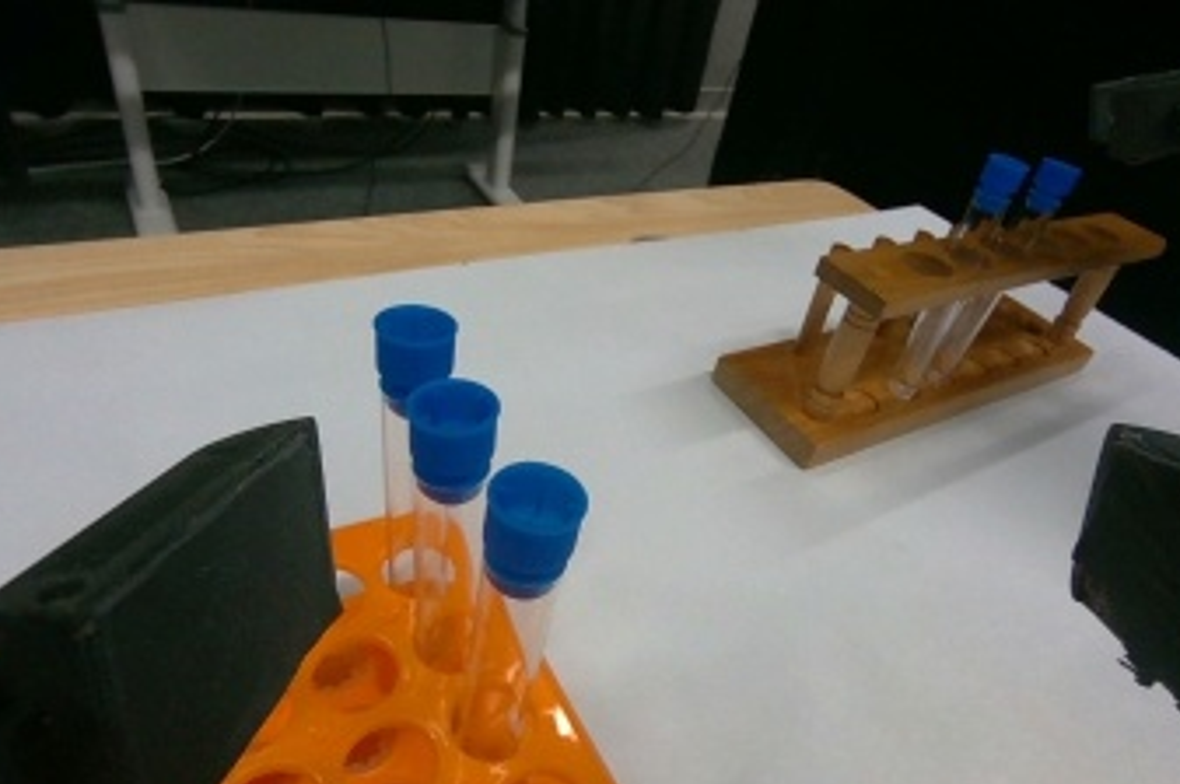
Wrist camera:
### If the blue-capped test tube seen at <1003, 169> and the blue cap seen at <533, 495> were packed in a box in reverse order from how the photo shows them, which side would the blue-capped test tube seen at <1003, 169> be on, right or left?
Left.

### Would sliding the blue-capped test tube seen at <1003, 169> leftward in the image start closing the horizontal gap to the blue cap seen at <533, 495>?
Yes.

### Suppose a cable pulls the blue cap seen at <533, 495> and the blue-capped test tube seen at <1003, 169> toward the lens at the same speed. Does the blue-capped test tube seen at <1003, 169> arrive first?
No.

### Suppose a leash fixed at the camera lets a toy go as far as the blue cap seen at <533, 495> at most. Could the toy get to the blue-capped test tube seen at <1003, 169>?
No.

